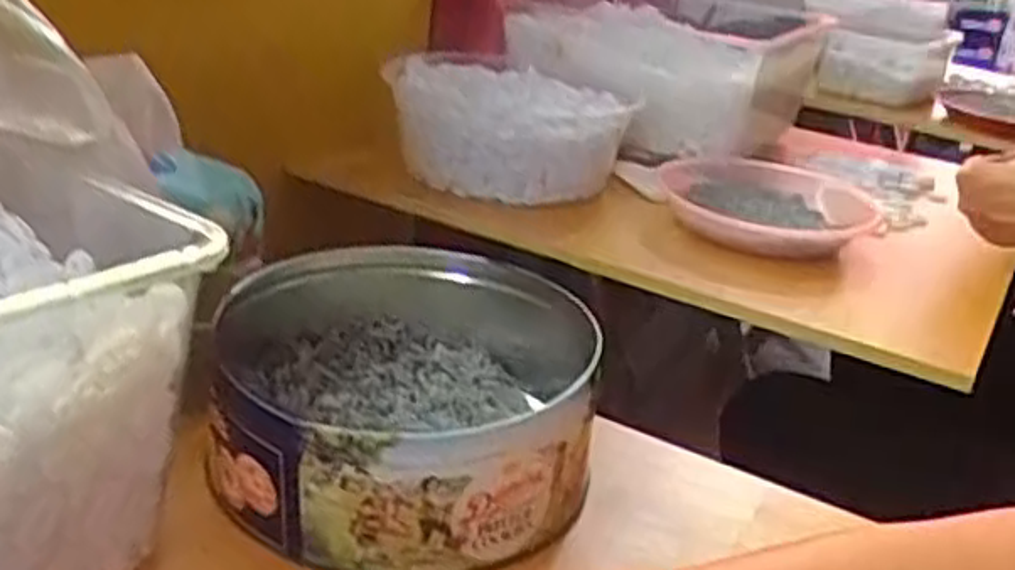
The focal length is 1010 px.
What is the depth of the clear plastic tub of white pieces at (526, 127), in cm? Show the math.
Opposite edges: (380, 73), (620, 144)
Real size ≈ 24.3 cm
Size in pixels = √((620 − 380)² + (144 − 73)²) = 250 px
Distance = focal length × real size / size in pixels = 1010 × 24.3 / 250 = 98.2 cm
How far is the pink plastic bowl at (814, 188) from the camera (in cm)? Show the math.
Opposite edges: (657, 176), (881, 221)
Real size ≈ 20.9 cm
Size in pixels = √((881 − 657)² + (221 − 176)²) = 228 px
Distance = focal length × real size / size in pixels = 1010 × 20.9 / 228 = 92.6 cm
